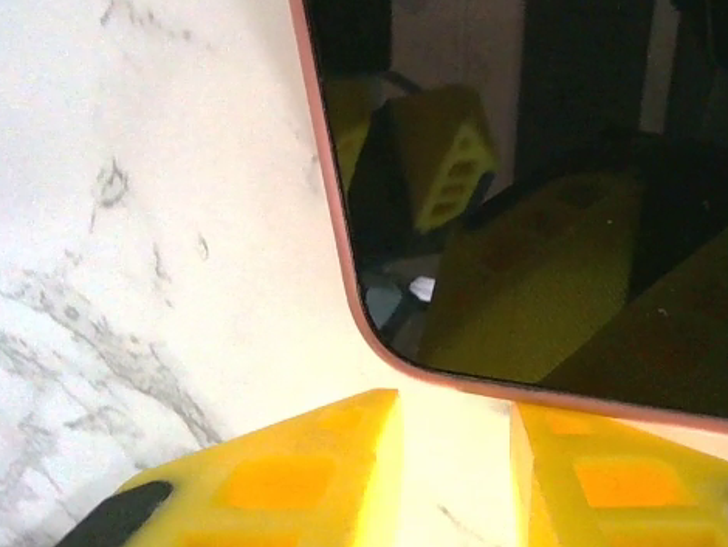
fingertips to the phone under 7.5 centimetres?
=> Yes
